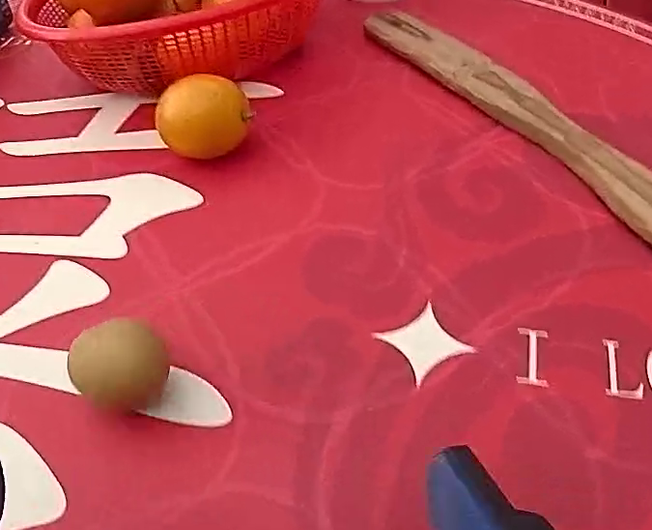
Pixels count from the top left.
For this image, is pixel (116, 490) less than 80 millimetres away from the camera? no
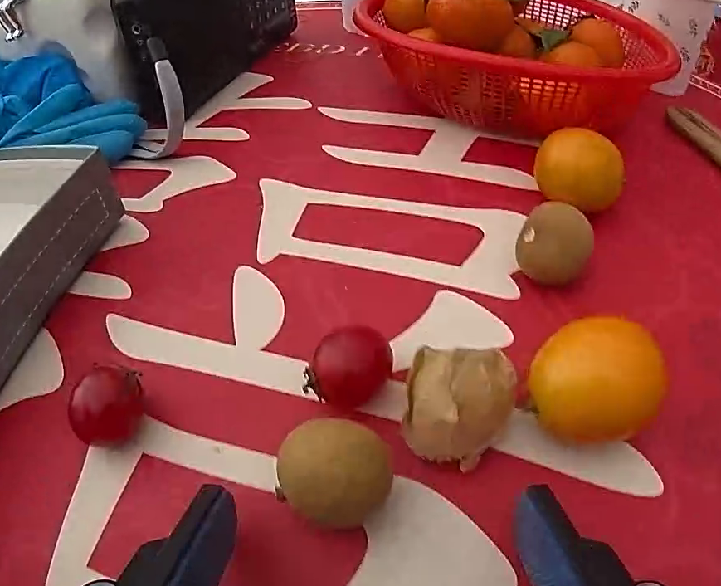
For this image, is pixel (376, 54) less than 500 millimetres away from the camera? yes
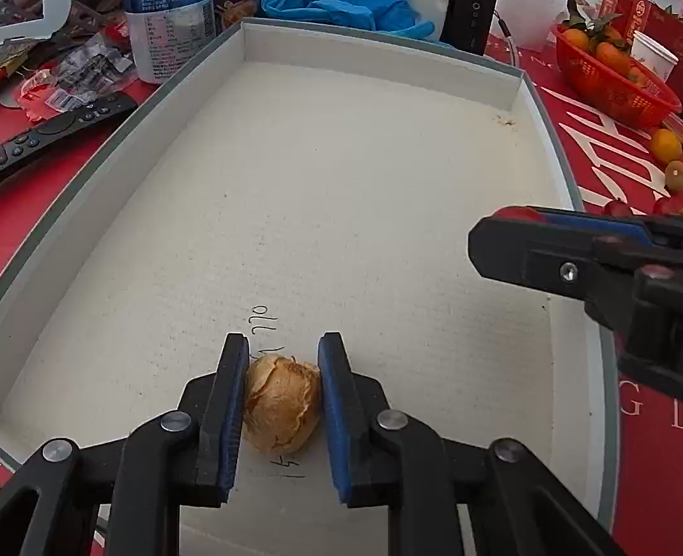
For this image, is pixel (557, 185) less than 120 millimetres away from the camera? no
